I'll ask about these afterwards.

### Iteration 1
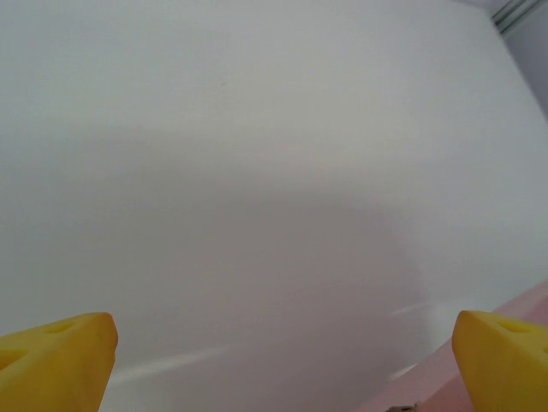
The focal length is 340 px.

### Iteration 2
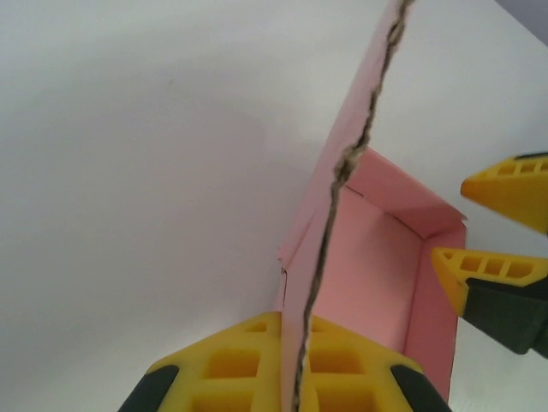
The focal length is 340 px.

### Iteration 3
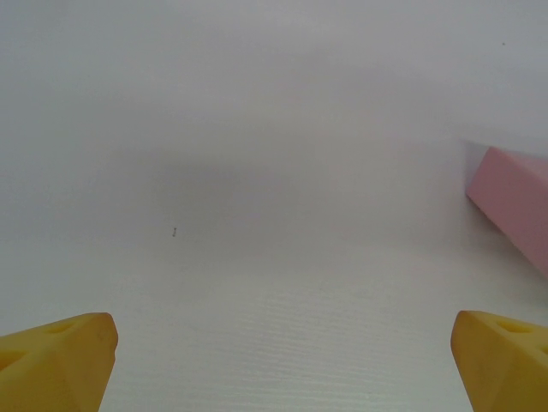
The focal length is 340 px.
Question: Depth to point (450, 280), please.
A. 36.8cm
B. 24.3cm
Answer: B. 24.3cm

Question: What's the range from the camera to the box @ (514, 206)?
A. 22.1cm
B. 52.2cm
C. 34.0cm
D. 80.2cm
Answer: A. 22.1cm

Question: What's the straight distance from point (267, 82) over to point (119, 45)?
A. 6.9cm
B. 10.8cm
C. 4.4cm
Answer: B. 10.8cm

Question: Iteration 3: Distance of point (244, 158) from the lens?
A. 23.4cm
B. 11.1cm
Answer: A. 23.4cm

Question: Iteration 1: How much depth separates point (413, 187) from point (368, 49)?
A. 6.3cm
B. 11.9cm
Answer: A. 6.3cm

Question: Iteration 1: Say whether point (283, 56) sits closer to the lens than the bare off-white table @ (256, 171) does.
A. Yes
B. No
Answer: B. No

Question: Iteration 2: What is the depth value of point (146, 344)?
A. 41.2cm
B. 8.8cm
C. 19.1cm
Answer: C. 19.1cm

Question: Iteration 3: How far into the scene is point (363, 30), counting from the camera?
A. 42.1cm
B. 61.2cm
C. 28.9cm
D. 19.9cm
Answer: C. 28.9cm

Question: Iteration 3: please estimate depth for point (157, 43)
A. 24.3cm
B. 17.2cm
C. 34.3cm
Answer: A. 24.3cm

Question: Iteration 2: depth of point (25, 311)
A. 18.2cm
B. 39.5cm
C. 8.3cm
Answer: A. 18.2cm

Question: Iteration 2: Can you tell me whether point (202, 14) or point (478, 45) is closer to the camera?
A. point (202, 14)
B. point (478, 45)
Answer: A. point (202, 14)

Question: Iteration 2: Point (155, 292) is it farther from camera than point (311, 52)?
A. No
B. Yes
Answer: A. No

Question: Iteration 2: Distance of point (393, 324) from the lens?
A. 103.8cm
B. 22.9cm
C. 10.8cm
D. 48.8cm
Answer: B. 22.9cm

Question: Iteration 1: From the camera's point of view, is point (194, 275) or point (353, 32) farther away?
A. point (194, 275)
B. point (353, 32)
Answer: B. point (353, 32)

